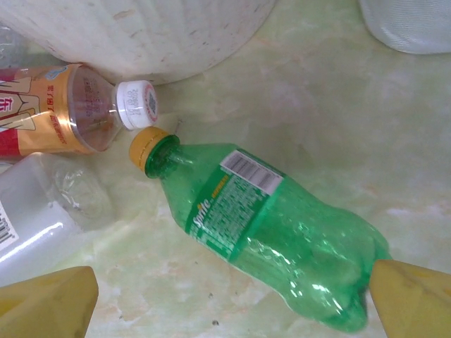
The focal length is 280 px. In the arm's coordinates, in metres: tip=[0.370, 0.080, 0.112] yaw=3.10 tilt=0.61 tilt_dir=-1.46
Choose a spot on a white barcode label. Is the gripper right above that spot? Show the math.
White barcode label: pixel (258, 175)
Where the gripper would land: (241, 257)
Offset right in the picture ≈ 0.010 m
Offset up in the picture ≈ 0.040 m
Picture right, in the arm's axes = (cos(yaw), sin(yaw)) = (cos(3.10), sin(3.10)) = (-0.999, 0.042)
Picture up, in the arm's axes = (-sin(yaw), cos(yaw)) = (-0.042, -0.999)
Move = offset right * picture right + offset up * picture up = 0.010 * (-0.999, 0.042) + 0.040 * (-0.042, -0.999) = (-0.012, -0.040) m
Target = tip + move = (0.370, 0.080) + (-0.012, -0.040) = (0.358, 0.040) m
Length of the move = sqrt((-0.012)^2 + (-0.040)^2) = 0.042 m
Lined up (within 0.02 m)? 0.042 >= 0.02, so no
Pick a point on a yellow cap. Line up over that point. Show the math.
Yellow cap: pixel (149, 136)
Where the gripper would land: (241, 257)
Offset right in the picture ≈ -0.056 m
Offset up in the picture ≈ 0.070 m
Picture right, in the arm's axes = (cos(yaw), sin(yaw)) = (cos(3.10), sin(3.10)) = (-0.999, 0.042)
Picture up, in the arm's axes = (-sin(yaw), cos(yaw)) = (-0.042, -0.999)
Move = offset right * picture right + offset up * picture up = -0.056 * (-0.999, 0.042) + 0.070 * (-0.042, -0.999) = (0.053, -0.072) m
Target = tip + move = (0.370, 0.080) + (0.053, -0.072) = (0.423, 0.008) m
Length of the move = sqrt(0.053^2 + (-0.072)^2) = 0.089 m
Lined up before moving (within 0.02 m)? 0.089 >= 0.02, so no
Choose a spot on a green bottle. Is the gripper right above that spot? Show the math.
Green bottle: pixel (309, 248)
Where the gripper would land: (241, 257)
Offset right in the picture ≈ 0.033 m
Offset up in the picture ≈ 0.004 m
Picture right, in the arm's axes = (cos(yaw), sin(yaw)) = (cos(3.10), sin(3.10)) = (-0.999, 0.042)
Picture up, in the arm's axes = (-sin(yaw), cos(yaw)) = (-0.042, -0.999)
Move = offset right * picture right + offset up * picture up = 0.033 * (-0.999, 0.042) + 0.004 * (-0.042, -0.999) = (-0.033, -0.003) m
Target = tip + move = (0.370, 0.080) + (-0.033, -0.003) = (0.337, 0.077) m
Length of the move = sqrt((-0.033)^2 + (-0.003)^2) = 0.033 m
Lined up (within 0.02 m)? 0.033 >= 0.02, so no
